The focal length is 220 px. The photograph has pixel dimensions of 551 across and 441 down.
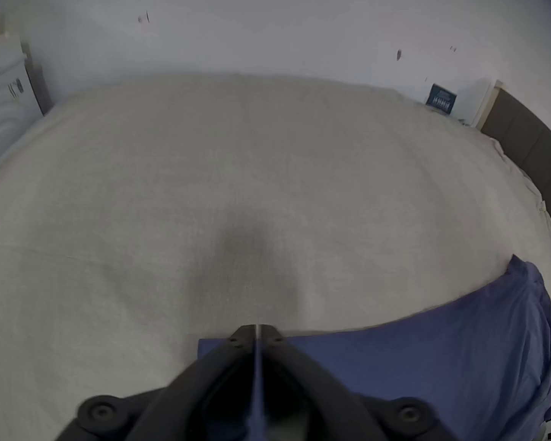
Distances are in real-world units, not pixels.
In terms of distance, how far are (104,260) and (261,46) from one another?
820mm

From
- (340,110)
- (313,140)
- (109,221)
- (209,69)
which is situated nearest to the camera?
(109,221)

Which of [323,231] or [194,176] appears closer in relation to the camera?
[323,231]

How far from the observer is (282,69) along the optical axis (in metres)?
0.692

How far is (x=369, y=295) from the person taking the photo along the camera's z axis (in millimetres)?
182

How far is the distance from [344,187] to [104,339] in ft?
1.016

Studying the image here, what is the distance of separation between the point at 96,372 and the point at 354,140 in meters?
0.466

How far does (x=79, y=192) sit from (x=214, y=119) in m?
0.255

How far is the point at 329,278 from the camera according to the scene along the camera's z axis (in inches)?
7.42

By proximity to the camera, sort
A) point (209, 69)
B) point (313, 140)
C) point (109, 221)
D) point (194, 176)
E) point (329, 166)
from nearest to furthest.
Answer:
point (109, 221)
point (194, 176)
point (329, 166)
point (313, 140)
point (209, 69)

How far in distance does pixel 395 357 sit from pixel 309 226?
0.153m

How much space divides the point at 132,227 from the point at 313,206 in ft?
0.657

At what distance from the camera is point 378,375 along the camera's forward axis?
0.440 ft

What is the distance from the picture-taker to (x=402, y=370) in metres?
0.137

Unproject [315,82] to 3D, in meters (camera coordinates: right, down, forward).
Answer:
(0.138, -0.452, 0.611)

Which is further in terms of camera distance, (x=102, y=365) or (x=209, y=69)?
(x=209, y=69)

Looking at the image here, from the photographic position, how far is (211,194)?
0.234 m

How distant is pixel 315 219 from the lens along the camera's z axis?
22.8 cm

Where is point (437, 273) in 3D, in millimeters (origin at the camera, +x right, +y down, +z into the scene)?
(195, 59, 207)

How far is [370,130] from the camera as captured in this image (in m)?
0.395

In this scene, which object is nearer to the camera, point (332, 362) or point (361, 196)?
point (332, 362)

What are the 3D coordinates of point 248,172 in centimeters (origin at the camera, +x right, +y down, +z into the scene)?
(-3.3, -6.0, 26.3)

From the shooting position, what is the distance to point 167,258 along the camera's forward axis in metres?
0.180
